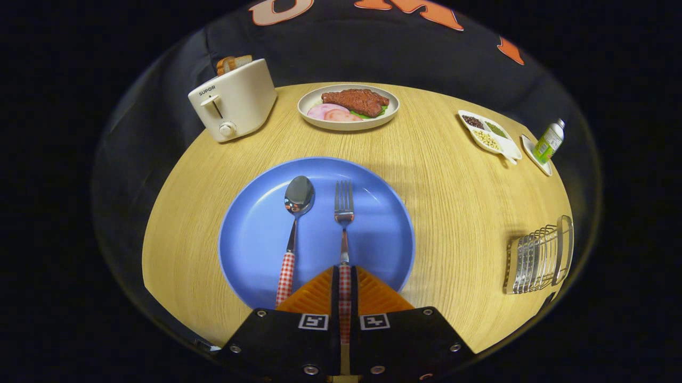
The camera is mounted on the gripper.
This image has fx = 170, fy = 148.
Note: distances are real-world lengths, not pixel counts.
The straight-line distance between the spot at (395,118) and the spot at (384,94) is 8.7 cm.
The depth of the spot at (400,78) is 44.1 cm.
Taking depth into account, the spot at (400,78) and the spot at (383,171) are 50.0 cm apart.
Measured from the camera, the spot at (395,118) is 30.7 cm away.
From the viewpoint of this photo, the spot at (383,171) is 23.5 cm away.
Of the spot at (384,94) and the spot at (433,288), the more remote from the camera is the spot at (384,94).
